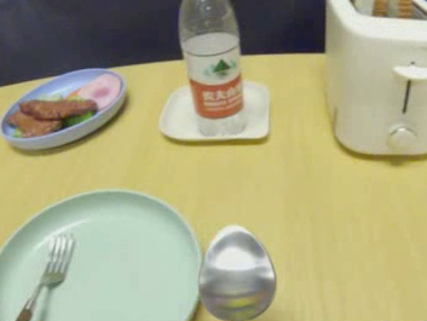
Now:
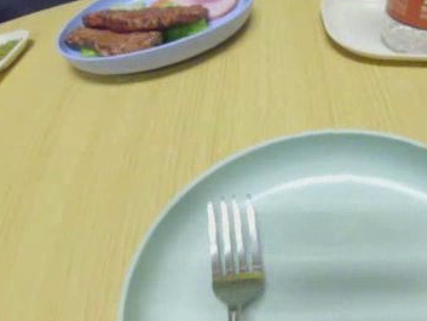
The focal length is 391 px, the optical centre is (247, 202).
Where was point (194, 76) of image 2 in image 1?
[75, 154]
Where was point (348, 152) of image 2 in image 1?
[119, 203]
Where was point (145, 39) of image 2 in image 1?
[49, 126]
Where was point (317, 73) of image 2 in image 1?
[142, 152]
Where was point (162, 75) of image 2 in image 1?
[58, 151]
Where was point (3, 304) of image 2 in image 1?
out of view
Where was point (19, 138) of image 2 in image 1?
out of view
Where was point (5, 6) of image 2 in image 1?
out of view
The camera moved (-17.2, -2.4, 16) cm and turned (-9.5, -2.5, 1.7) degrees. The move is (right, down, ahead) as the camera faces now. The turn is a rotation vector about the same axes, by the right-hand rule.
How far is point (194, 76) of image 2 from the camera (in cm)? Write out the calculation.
Match in image 1: (75, 154)
Lens distortion: too large to triangulate
Estimated depth: about 31.5 cm
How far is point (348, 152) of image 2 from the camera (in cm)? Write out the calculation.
Match in image 1: (119, 203)
Lens distortion: too large to triangulate
Estimated depth: about 21.9 cm
